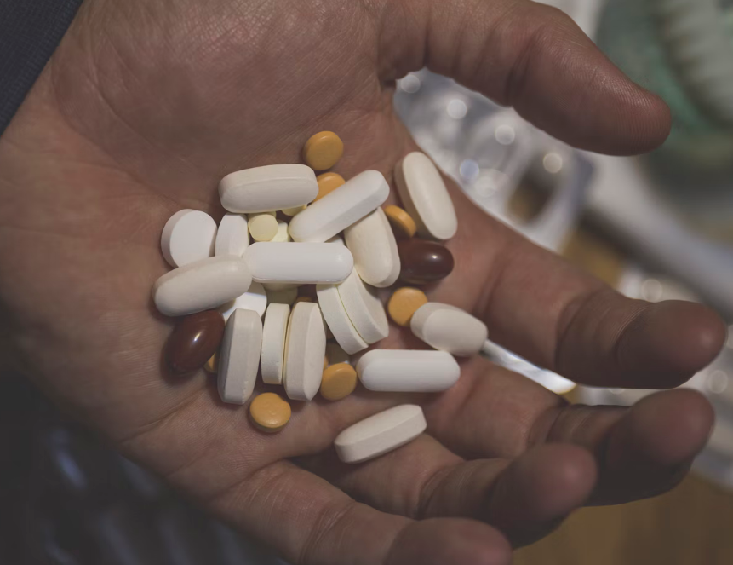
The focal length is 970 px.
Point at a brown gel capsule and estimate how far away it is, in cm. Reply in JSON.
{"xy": [194, 341], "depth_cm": 17.1}
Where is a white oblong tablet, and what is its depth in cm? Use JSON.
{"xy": [299, 262], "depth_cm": 18.0}
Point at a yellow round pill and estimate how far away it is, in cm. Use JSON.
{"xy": [323, 150], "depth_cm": 19.1}
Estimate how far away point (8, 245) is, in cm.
16.9
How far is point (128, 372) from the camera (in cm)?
17.2
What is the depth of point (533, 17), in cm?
18.9
